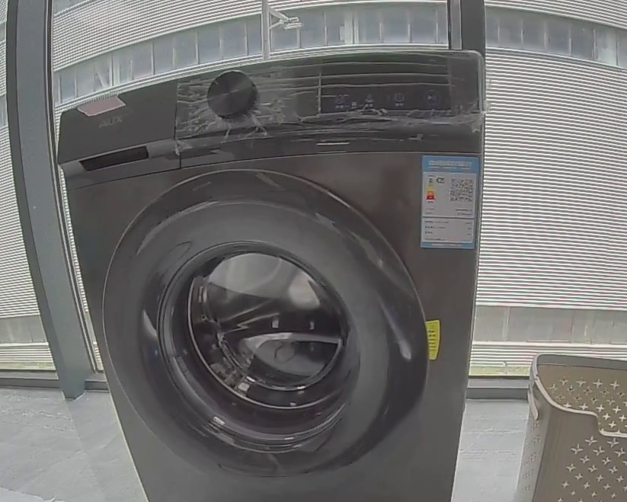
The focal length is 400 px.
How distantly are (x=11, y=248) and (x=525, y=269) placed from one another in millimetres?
2001

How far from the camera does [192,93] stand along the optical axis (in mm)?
512

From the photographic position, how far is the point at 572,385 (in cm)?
70.3

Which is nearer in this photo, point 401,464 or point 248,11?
point 401,464

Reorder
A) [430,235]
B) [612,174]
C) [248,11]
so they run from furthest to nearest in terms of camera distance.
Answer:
[248,11] > [612,174] > [430,235]

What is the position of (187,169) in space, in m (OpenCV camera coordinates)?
(-0.164, -0.111, 0.526)

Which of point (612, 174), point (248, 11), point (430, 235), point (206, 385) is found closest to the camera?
point (430, 235)

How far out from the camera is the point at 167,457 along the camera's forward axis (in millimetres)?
619

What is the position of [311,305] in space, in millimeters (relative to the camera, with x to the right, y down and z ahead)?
(-2, 76, 570)

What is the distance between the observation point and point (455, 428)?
500 millimetres

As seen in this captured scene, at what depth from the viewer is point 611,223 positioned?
3.563ft

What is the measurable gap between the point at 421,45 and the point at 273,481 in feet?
4.00

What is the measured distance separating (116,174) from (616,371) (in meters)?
0.99

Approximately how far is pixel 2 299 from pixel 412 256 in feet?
6.30

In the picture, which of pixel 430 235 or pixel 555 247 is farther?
pixel 555 247

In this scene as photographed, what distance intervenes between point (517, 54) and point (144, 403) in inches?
50.25

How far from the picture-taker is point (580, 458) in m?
0.50

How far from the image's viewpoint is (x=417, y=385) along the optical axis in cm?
50.4

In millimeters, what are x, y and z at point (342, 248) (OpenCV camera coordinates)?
(36, -4, 505)

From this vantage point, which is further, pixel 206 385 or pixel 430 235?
pixel 206 385

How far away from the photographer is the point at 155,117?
523 mm

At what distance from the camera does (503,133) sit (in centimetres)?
111.2

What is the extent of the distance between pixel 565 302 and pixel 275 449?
1.08m
